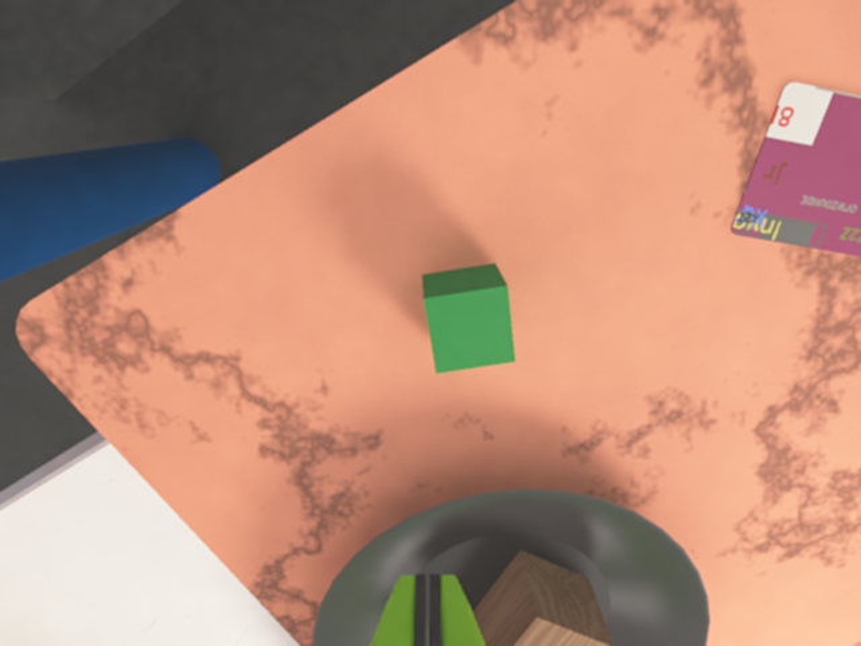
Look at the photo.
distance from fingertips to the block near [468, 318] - 9 cm
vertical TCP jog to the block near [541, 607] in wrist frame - down by 10 cm
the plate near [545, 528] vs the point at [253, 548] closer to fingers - the plate near [545, 528]
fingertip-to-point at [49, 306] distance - 18 cm
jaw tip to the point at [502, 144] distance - 14 cm
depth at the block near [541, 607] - 23 cm
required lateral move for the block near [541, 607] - right
